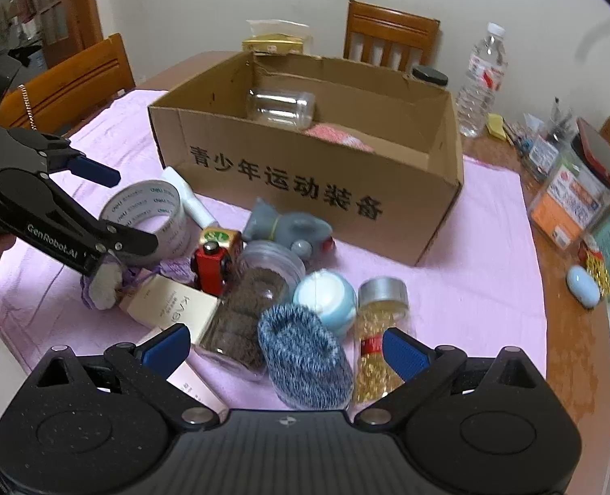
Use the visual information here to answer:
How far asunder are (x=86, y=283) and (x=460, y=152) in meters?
0.330

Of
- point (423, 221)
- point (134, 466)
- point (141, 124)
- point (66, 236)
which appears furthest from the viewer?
point (141, 124)

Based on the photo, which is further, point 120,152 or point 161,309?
point 120,152

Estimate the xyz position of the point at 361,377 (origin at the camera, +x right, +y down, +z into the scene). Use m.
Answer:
(0.039, 0.087, 0.187)

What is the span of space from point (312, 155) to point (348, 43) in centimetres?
119.1

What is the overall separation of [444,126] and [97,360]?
0.374 metres

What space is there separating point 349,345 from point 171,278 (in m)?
0.154

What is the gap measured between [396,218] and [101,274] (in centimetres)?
25.0

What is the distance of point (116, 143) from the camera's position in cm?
38.4

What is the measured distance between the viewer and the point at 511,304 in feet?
0.836

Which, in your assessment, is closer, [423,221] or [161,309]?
[161,309]

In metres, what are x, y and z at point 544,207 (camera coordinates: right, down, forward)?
(0.323, -0.057, 0.308)

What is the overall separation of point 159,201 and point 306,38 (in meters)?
0.481

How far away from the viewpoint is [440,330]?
0.236m

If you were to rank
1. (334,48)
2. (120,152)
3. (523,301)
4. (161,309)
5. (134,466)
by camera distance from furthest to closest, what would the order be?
(334,48) > (120,152) > (523,301) > (161,309) > (134,466)

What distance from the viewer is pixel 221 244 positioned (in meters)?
0.223

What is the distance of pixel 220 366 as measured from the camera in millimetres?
207

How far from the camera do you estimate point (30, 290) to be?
223 millimetres

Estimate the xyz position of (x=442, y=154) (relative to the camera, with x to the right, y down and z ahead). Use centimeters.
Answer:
(14.4, -9.7, 28.0)

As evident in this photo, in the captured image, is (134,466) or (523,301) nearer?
(134,466)

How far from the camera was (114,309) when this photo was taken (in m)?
0.226

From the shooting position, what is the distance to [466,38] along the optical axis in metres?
0.893

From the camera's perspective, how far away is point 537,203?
1.051ft
